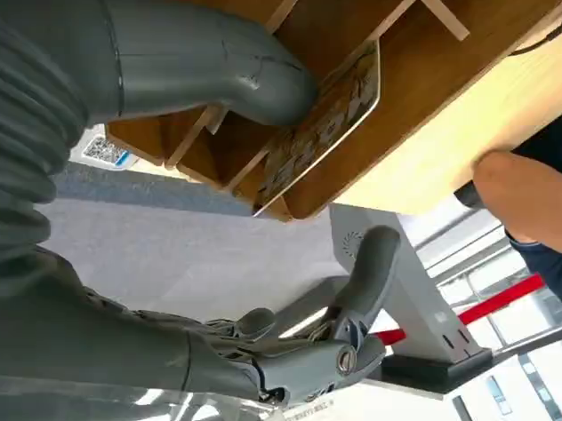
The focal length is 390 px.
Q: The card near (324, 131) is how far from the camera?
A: 10.8 cm.
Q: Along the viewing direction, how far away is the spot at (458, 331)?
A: 112.2 cm.
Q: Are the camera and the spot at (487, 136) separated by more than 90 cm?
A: No.
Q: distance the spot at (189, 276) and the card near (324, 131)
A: 229.6 cm.
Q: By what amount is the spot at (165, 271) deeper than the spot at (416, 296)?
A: 101.8 cm.
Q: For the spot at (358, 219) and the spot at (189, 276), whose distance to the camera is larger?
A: The spot at (189, 276).
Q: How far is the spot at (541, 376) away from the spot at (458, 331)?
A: 266.3 cm.
